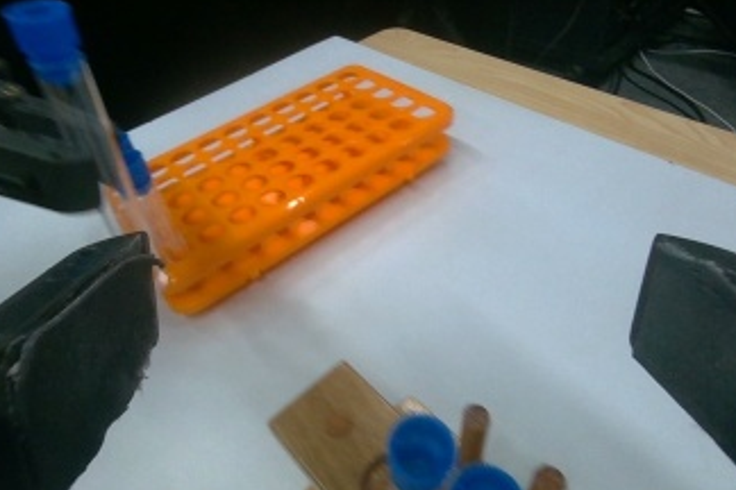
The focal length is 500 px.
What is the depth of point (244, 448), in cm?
24.8
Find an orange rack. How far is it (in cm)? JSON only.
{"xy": [260, 184], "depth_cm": 33.3}
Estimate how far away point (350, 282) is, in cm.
31.8
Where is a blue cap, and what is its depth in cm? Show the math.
Position in the image: (39, 19)
Edges: (23, 51), (74, 26)
Apparent size = √((74 − 23)² + (51 − 26)²) = 57 px
Real size ≈ 1.5 cm
Distance = focal length × real size / apparent size = 500 × 1.5 / 57 = 13.2 cm
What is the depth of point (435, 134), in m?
0.360
